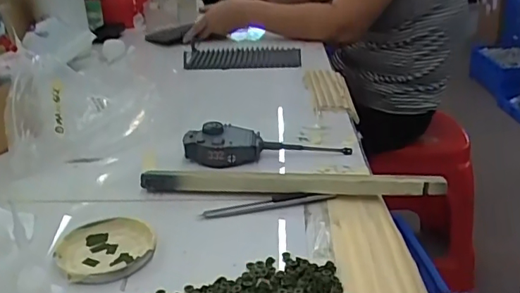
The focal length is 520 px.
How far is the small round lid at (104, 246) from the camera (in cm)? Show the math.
Edges: (56, 264), (155, 235)
Real span ≈ 8.7 cm
Span in pixels = √((155 − 56)² + (264 − 235)²) = 103 px
Distance = focal length × real span / span in pixels = 520 × 8.7 / 103 = 43.9 cm
